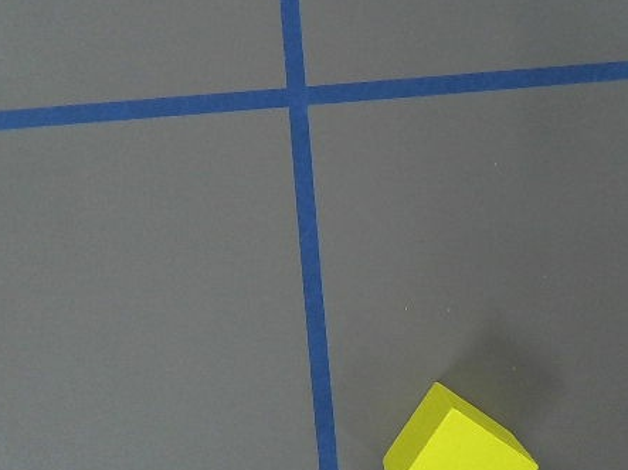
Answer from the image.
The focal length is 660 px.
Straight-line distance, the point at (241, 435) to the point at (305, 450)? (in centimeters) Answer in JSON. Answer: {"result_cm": 3.4}
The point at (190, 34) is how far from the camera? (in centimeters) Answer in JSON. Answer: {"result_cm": 34.4}
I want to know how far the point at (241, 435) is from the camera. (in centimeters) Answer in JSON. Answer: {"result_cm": 35.2}
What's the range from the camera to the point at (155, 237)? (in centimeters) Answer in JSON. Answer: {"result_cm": 34.9}
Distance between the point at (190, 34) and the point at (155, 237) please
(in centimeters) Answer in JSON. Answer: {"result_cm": 10.8}
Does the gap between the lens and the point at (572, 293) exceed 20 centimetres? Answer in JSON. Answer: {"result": true}
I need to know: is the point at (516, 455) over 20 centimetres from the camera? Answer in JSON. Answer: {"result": true}
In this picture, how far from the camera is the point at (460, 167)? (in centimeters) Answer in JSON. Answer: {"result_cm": 34.3}
